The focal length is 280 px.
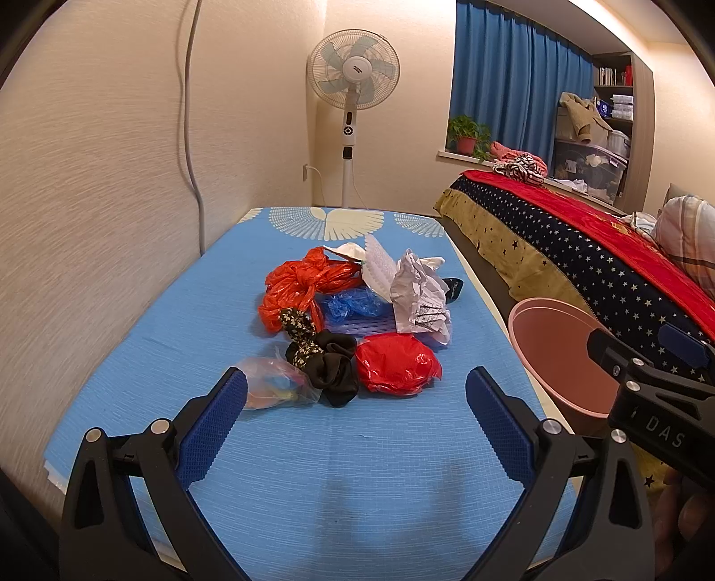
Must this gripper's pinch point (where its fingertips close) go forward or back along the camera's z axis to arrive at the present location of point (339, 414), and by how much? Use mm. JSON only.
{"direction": "forward", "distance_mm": 82}

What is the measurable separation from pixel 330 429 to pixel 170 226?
35.3 centimetres

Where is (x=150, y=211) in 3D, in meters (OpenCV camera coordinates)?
(-0.273, -0.106, 0.276)

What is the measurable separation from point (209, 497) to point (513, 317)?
0.41m

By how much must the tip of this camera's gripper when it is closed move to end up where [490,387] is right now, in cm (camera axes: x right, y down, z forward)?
(4.7, -0.1, -4.6)

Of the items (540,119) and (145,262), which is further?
(540,119)

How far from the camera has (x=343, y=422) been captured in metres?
0.20

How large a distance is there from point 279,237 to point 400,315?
337 millimetres

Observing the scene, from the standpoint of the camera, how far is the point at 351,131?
48.37 inches

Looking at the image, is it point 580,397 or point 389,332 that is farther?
point 580,397

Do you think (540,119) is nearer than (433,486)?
No

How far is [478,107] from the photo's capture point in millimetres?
1772

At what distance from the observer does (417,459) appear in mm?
177

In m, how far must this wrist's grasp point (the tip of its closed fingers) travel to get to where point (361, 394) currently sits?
0.12

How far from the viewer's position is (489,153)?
1.74m

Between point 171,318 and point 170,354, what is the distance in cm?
6.3

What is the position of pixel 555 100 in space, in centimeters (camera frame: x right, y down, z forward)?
(184.7, -178.0, 157.6)

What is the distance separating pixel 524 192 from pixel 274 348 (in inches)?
31.25

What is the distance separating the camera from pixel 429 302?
0.28 meters

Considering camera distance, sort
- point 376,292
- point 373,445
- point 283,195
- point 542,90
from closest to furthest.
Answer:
point 373,445, point 376,292, point 283,195, point 542,90

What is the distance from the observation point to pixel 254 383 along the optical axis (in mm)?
198

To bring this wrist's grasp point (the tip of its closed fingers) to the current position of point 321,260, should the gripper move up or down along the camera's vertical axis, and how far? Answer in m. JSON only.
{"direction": "up", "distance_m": 0.071}

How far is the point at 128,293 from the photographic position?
251 millimetres

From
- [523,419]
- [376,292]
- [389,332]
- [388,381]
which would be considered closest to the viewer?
[523,419]

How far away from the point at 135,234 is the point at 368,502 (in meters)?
0.37

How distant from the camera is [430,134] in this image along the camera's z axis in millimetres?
1415

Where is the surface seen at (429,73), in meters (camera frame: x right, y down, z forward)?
(0.422, -1.282, 1.199)
